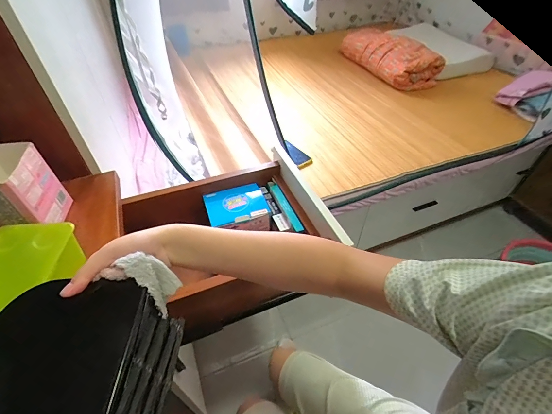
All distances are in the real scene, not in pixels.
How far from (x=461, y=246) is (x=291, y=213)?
1319 mm

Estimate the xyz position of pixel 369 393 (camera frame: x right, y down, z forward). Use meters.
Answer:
(0.175, 0.349, 0.554)

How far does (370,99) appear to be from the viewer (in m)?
1.48

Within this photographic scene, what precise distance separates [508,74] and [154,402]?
193.5cm

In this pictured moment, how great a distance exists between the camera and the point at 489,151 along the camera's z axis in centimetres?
111.4

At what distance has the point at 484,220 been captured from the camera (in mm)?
1526

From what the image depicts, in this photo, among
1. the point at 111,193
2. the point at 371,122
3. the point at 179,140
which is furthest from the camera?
the point at 371,122

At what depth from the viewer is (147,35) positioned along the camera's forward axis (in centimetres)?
115.6

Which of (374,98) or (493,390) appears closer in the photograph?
(493,390)

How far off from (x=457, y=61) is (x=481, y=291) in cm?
163.7

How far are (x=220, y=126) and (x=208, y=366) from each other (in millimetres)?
989

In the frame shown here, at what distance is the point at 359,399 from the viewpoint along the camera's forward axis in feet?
1.81

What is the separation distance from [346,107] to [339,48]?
66.7 cm

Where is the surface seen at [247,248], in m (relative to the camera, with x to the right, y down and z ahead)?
(-0.034, 0.049, 0.349)

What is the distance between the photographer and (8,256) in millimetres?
374

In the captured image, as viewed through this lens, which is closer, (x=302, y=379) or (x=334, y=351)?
(x=302, y=379)

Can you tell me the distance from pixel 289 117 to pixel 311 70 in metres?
0.57

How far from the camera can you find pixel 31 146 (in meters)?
0.46

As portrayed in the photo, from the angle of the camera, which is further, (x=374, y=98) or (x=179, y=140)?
(x=374, y=98)

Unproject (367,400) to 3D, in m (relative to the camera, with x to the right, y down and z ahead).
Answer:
(0.167, 0.355, 0.544)

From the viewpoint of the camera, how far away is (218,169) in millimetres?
1027

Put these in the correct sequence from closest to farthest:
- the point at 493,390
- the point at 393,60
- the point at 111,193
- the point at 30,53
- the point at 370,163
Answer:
the point at 493,390, the point at 30,53, the point at 111,193, the point at 370,163, the point at 393,60

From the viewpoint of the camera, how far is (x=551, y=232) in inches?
60.92
